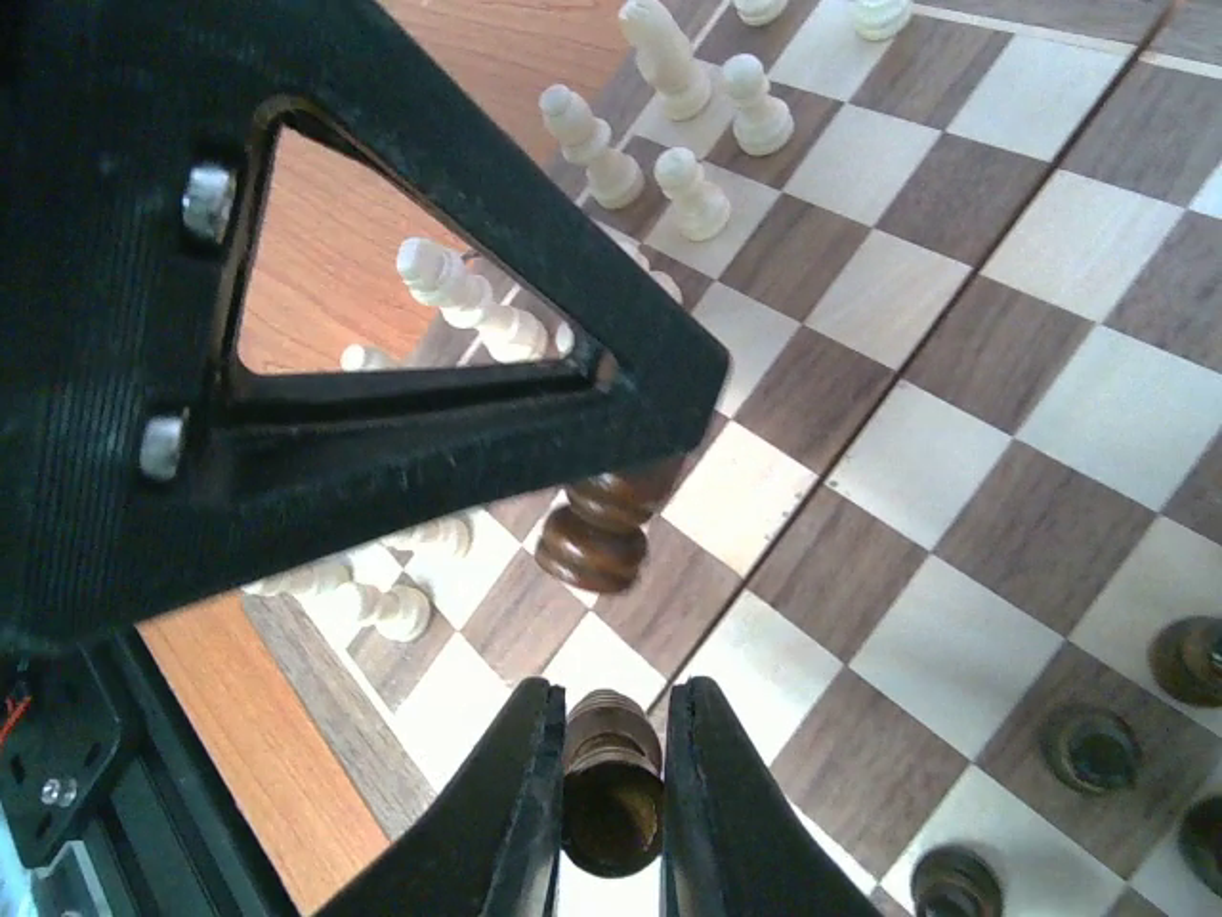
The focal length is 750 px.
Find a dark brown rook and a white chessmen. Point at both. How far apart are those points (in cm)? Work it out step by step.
Dark brown rook: pixel (592, 543), depth ~ 11.0 cm
White chessmen: pixel (760, 115), depth ~ 20.3 cm
Offset across the image ~ 11.4 cm
Depth offset = 20.3 - 11.0 = 9.3 cm
Straight-line distance = sqrt(offset across the image**2 + depth offset**2) = sqrt(11.4**2 + 9.3**2) = 14.7 cm
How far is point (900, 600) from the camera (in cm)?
16.1
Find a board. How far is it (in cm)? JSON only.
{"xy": [936, 526], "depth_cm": 16.2}
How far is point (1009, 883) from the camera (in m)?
0.138
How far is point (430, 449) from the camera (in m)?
0.081
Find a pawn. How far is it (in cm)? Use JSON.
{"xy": [701, 205], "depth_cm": 20.3}
